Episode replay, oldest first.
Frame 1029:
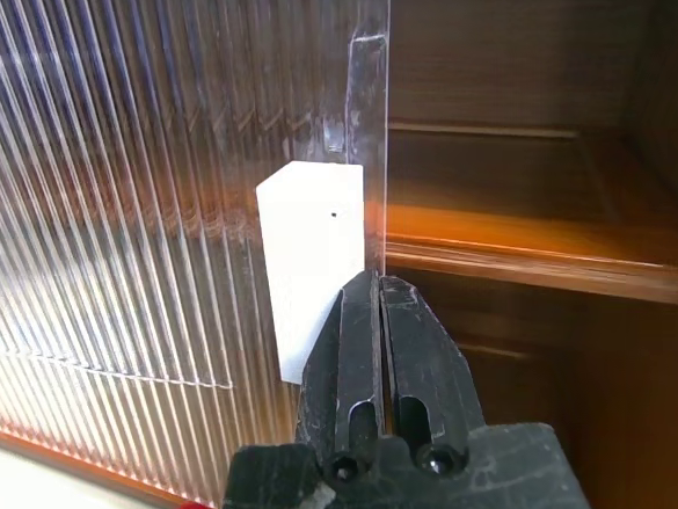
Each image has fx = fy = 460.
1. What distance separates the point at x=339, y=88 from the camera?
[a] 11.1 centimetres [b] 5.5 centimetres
[a]
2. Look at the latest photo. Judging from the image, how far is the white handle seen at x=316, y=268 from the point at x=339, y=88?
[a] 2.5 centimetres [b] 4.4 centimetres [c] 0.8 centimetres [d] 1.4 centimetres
[b]
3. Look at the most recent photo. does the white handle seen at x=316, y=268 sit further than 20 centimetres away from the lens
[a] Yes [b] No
[b]
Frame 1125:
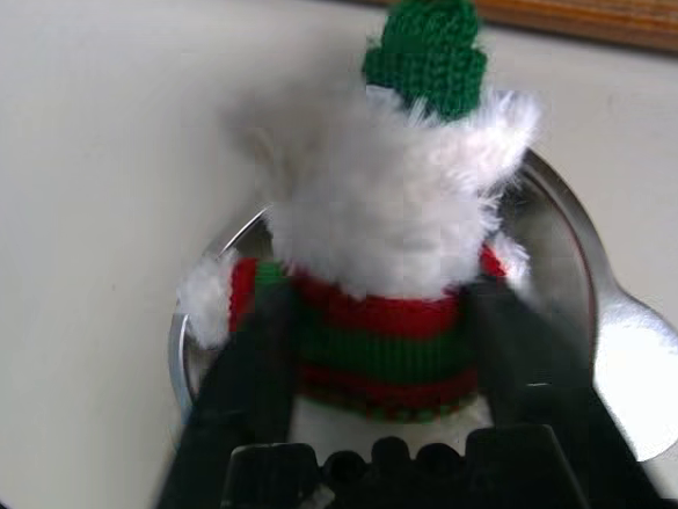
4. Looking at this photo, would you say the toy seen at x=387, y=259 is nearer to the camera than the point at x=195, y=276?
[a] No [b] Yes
[b]
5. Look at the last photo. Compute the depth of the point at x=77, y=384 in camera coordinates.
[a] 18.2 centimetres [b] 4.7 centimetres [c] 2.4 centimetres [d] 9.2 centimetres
[a]
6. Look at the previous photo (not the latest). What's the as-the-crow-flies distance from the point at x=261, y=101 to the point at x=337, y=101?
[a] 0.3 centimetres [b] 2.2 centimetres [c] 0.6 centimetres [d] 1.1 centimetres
[b]
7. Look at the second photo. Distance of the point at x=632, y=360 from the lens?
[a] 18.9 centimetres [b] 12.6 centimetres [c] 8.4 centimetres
[b]
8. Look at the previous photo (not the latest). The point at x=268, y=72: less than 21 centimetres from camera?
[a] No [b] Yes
[b]
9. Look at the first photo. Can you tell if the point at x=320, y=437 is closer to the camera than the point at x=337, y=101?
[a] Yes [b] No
[a]
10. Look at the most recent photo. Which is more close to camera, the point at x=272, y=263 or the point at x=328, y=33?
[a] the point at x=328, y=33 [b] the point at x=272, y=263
[b]
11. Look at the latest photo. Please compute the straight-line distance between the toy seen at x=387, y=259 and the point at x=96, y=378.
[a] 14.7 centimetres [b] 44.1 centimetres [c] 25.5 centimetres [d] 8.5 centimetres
[a]
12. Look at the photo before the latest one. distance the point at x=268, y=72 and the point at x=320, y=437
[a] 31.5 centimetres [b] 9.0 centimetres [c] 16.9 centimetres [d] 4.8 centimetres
[b]
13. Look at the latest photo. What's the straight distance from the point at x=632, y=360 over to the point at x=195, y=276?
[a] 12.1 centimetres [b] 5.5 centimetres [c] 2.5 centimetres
[a]
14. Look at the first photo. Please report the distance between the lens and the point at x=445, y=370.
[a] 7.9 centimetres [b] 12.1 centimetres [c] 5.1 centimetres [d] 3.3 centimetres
[a]
